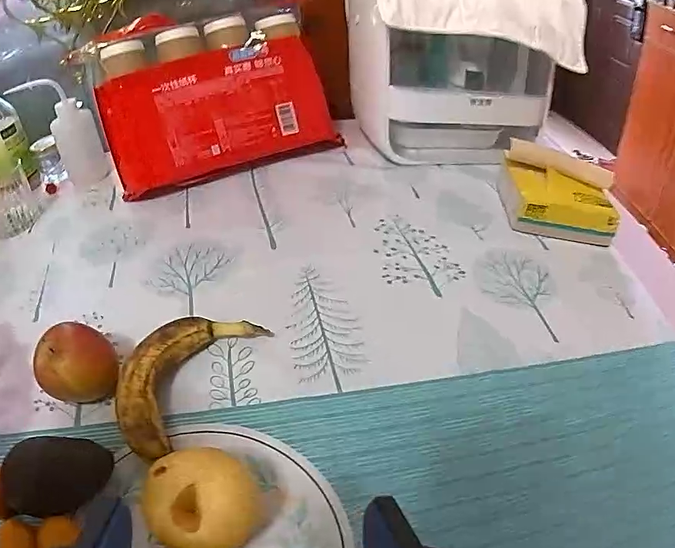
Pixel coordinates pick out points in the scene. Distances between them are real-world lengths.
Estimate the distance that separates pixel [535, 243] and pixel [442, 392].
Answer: 24.7 cm
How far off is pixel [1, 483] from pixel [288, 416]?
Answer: 21.1 cm
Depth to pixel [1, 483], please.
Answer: 22.6 cm
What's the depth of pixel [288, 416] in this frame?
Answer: 32.8 cm
